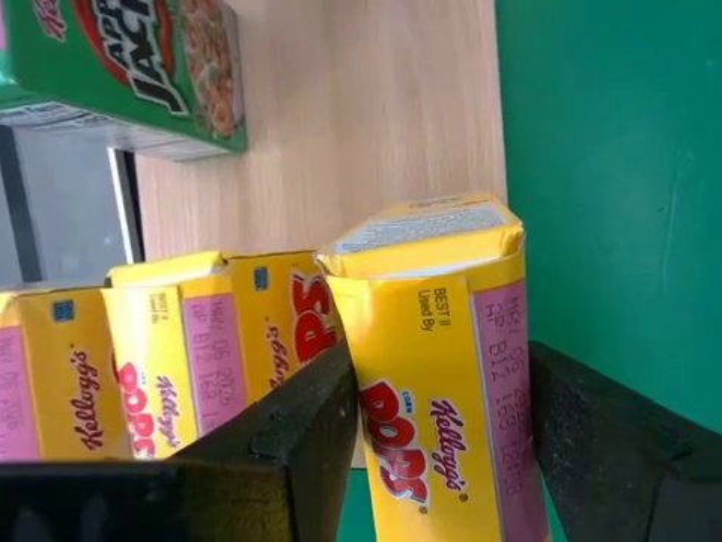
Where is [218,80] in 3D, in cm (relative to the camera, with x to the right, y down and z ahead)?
(-6.5, -8.8, 23.1)

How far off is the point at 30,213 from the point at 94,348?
1.540 metres

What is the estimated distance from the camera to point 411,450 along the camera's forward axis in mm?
93

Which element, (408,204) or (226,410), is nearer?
(226,410)

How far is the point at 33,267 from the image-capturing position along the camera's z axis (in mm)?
1457

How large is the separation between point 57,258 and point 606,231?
60.50 inches

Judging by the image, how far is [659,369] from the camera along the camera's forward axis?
0.243m

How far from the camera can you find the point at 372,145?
0.765 ft

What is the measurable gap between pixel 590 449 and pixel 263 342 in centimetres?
8.9

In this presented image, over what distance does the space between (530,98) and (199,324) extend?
208mm

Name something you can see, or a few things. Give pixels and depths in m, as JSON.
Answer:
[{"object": "held box", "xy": [438, 354], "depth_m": 0.088}]

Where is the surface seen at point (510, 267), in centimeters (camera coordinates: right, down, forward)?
(2.7, -0.1, 8.6)

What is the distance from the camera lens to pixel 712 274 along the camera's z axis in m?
0.232

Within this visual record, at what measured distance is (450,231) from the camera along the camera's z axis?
97 millimetres

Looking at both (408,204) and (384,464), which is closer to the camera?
(384,464)

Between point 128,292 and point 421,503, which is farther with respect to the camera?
point 128,292

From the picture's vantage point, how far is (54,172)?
1.404 meters

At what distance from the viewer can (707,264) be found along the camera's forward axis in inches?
9.12
